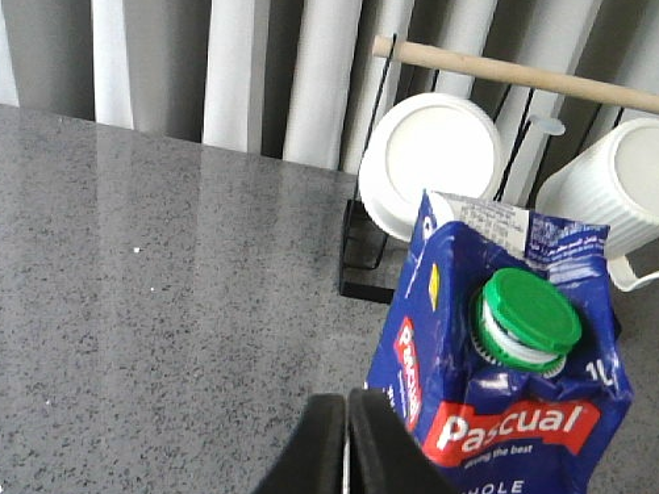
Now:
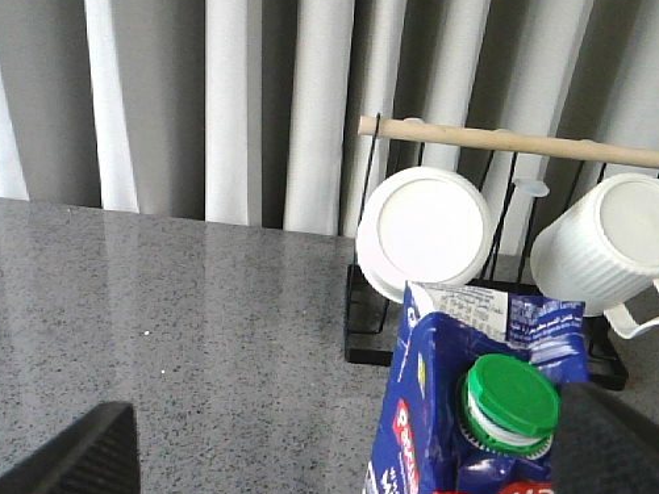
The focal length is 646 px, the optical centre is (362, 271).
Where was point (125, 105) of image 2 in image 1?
[125, 12]
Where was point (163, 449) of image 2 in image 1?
[149, 365]
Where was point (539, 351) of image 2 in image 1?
[558, 272]
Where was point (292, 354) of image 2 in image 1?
[285, 283]
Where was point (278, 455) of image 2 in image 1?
[265, 380]
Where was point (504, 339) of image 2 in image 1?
[523, 257]
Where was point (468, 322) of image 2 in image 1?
[487, 236]
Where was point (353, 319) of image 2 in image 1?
[348, 254]
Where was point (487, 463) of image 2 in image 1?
[499, 376]
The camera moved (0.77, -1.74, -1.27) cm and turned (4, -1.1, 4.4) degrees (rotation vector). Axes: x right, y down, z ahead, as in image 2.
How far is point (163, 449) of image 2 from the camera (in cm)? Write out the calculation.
Same point in image 1: (149, 365)
Lens distortion: small
With the camera's turn undone = (149, 365) rotated by (-4, 1.1, -4.4) degrees = (169, 427)
Disparity in y = 427 − 449 = -22 px
Pixels from centre = 427 − 271 = 156 px
Depth = (focal length × move down − pixels from centre × move ahead) / disparity = (646 × (-1.74) − 156 × (-1.27)) / (-22) = (-1124.04 − (-198.12)) / (-22) = -925.92 / (-22) = 42.1 cm
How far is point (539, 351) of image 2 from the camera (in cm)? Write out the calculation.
Same point in image 1: (558, 272)
Lens distortion: small
With the camera's turn undone = (558, 272) rotated by (-4, 1.1, -4.4) degrees = (573, 302)
Disparity in y = 302 − 351 = -49 px
Pixels from centre = 302 − 271 = 31 px
Depth = (focal length × move down − pixels from centre × move ahead) / disparity = (646 × (-1.74) − 31 × (-1.27)) / (-49) = (-1124.04 − (-39.37)) / (-49) = -1084.67 / (-49) = 22.1 cm
